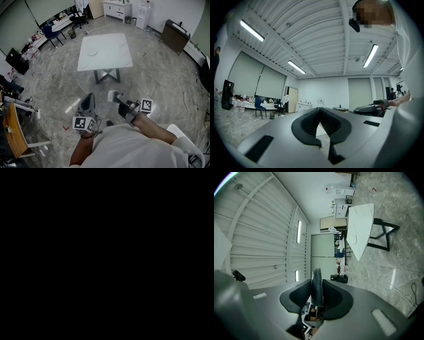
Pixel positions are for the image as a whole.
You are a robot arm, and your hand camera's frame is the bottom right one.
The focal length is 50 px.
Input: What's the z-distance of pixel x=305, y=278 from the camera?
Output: 3.92 m
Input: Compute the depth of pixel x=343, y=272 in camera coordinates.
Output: 3.06 m
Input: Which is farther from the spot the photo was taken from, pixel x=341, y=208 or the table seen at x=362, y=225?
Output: pixel x=341, y=208
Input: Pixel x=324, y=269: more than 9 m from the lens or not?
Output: no
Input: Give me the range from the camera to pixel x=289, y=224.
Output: 2.06 m
